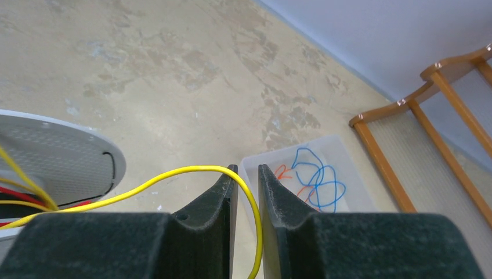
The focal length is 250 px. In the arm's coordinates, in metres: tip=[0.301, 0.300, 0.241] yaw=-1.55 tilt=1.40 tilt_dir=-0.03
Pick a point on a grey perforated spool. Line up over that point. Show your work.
Grey perforated spool: pixel (72, 160)
Going straight down, the gripper lands at: (207, 232)
Offset right in the image ≈ -0.112 m
Offset up in the image ≈ 0.014 m
Image right, in the arm's axes = (cos(yaw), sin(yaw)) = (cos(-1.55), sin(-1.55)) = (0.021, -1.000)
Image up, in the arm's axes = (-sin(yaw), cos(yaw)) = (1.000, 0.021)
Move = offset right × image right + offset up × image up = -0.112 × (0.021, -1.000) + 0.014 × (1.000, 0.021) = (0.012, 0.112) m
Target = tip + move = (0.301, 0.300) + (0.012, 0.112) = (0.313, 0.412) m
Distance to move = √(0.012² + 0.112²) = 0.113 m
Already lined up (within 0.02 m)? 0.113 ≥ 0.02, so no
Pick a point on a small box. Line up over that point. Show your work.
Small box: pixel (311, 165)
Going straight down, the gripper lands at: (207, 232)
Offset right in the image ≈ 0.164 m
Offset up in the image ≈ 0.113 m
Image right, in the arm's axes = (cos(yaw), sin(yaw)) = (cos(-1.55), sin(-1.55)) = (0.021, -1.000)
Image up, in the arm's axes = (-sin(yaw), cos(yaw)) = (1.000, 0.021)
Move = offset right × image right + offset up × image up = 0.164 × (0.021, -1.000) + 0.113 × (1.000, 0.021) = (0.116, -0.162) m
Target = tip + move = (0.301, 0.300) + (0.116, -0.162) = (0.417, 0.138) m
Distance to move = √(0.116² + (-0.162)²) = 0.199 m
Already lined up (within 0.02 m)? 0.199 ≥ 0.02, so no
